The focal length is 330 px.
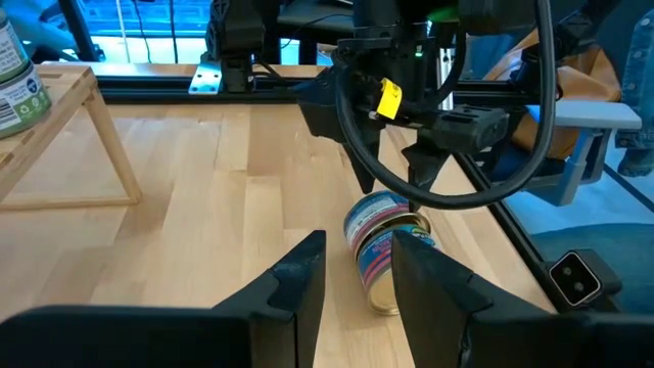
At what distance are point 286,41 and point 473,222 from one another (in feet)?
2.290

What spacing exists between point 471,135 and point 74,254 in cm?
40.0

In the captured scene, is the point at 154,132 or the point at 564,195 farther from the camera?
the point at 564,195

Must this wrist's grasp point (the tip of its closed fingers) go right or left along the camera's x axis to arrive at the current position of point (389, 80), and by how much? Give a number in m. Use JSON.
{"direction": "right", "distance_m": 0.033}

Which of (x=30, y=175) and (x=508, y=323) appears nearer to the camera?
(x=508, y=323)

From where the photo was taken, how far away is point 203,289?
328 millimetres

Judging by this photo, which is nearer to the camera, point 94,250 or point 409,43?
point 409,43

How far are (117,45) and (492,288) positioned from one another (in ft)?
10.297

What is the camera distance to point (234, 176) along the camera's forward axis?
0.456 metres

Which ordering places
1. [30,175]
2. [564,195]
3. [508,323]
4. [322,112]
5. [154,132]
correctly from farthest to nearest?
[564,195] → [154,132] → [30,175] → [322,112] → [508,323]

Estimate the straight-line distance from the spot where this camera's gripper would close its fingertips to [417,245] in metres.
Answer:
0.023

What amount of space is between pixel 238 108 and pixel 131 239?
303 millimetres

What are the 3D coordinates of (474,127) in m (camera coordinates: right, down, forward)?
(0.095, -0.039, 0.216)

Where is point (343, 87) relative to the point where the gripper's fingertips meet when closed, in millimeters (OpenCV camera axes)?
(-1, -84, 107)

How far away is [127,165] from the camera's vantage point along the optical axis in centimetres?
37.6

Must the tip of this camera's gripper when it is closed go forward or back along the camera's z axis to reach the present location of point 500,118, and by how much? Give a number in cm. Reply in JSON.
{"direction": "forward", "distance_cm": 12.0}

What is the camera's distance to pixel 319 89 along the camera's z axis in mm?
242

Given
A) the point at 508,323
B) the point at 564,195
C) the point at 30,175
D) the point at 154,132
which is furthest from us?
the point at 564,195

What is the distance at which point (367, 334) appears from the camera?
30.7cm

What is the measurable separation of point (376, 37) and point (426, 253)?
0.197 meters

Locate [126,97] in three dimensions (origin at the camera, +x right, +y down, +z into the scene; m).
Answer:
(-0.354, -0.156, 0.569)

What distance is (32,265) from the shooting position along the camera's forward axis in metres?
0.332

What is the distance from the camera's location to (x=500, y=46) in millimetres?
1322

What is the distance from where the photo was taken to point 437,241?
400 millimetres

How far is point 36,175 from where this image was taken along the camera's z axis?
42.5 cm

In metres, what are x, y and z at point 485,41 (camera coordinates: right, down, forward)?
(0.658, -0.616, 1.384)

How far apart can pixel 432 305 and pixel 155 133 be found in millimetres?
540
